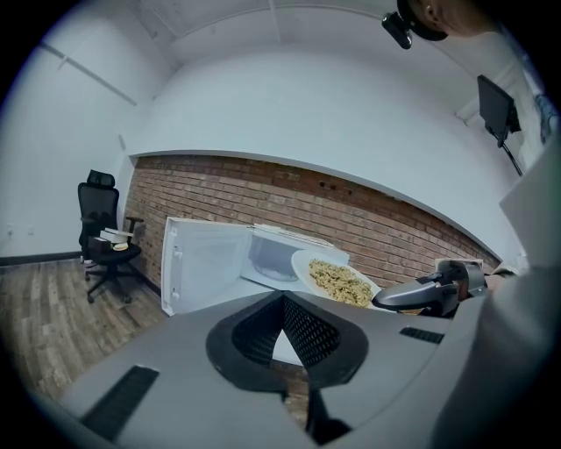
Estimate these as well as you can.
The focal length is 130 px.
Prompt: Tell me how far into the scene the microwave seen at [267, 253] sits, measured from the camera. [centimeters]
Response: 82.8 centimeters.

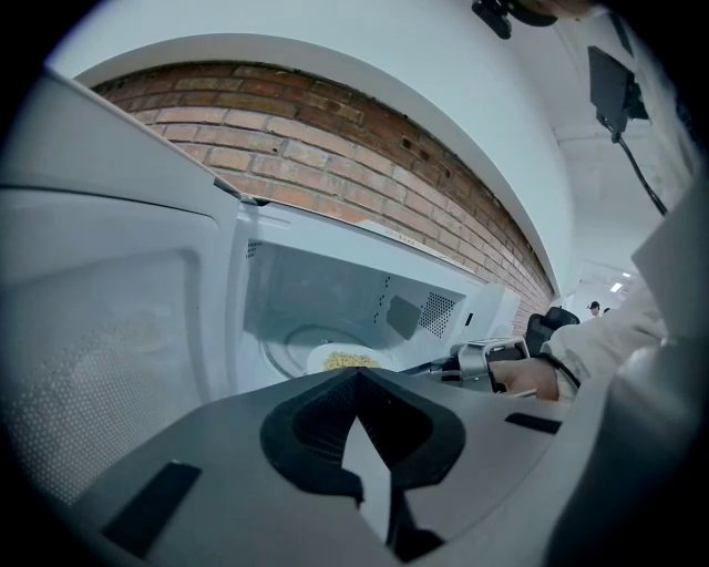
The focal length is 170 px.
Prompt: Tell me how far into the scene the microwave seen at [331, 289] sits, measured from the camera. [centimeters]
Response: 42.4 centimeters.

